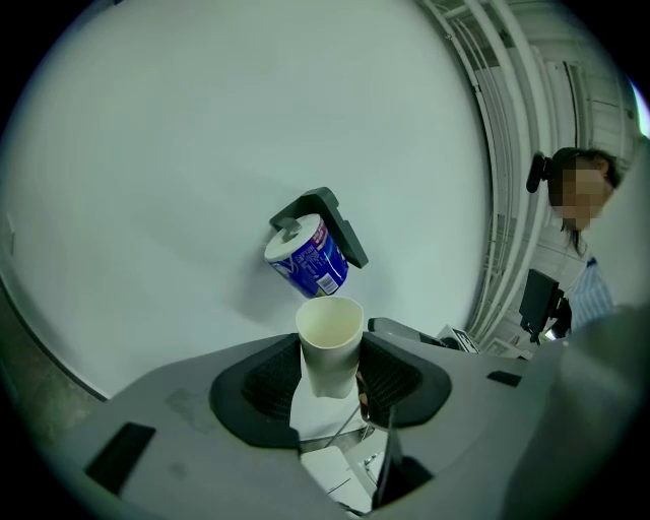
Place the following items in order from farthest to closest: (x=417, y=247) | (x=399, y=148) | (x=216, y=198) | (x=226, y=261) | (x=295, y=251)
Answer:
(x=417, y=247), (x=399, y=148), (x=226, y=261), (x=216, y=198), (x=295, y=251)

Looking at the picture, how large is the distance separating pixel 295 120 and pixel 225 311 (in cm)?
41.3

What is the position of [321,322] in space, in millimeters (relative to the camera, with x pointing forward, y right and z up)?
(95, -4, -41)

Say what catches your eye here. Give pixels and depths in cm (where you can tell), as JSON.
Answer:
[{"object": "dark holder", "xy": [323, 212]}, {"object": "empty cardboard tube", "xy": [330, 338], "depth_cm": 9.3}]

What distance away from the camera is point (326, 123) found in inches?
10.27

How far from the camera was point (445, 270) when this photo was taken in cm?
74.6

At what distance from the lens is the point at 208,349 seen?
0.283 metres

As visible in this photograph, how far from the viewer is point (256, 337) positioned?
1.100 ft

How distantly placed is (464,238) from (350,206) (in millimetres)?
948

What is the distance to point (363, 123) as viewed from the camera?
0.294 m

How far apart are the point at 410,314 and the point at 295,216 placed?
27.74 inches

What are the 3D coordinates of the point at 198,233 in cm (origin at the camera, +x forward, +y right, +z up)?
(22.1, -22.6, 4.6)

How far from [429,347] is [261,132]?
0.356 m

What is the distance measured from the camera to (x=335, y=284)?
0.231m

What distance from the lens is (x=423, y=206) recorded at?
0.483m

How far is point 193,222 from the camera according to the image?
21.2 centimetres

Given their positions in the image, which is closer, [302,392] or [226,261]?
[226,261]

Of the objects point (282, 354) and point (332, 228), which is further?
point (332, 228)
